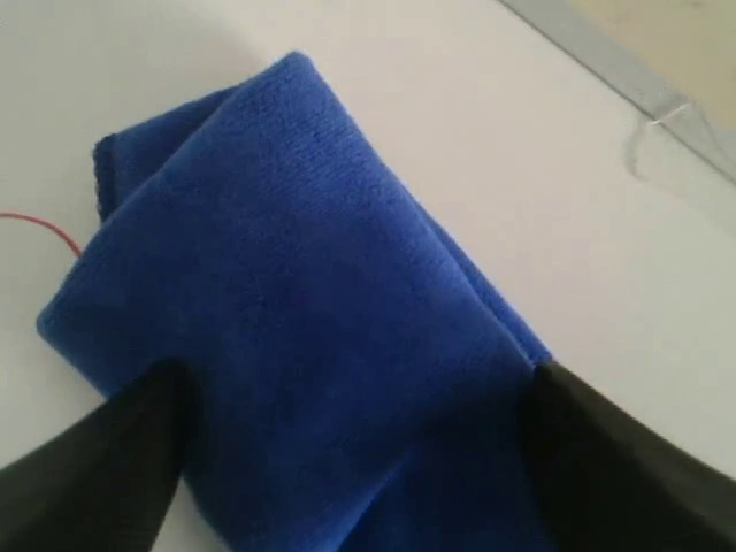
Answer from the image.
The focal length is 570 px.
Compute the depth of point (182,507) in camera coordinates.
About 9.6 centimetres from the camera.
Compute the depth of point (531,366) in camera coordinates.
I'd estimate 11.1 centimetres.
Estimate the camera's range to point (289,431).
Looks like 10.7 centimetres.
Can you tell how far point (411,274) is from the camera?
I'd say 10.7 centimetres.
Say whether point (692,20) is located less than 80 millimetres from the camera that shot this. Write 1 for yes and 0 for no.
0
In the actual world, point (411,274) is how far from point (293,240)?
Approximately 2.3 centimetres.
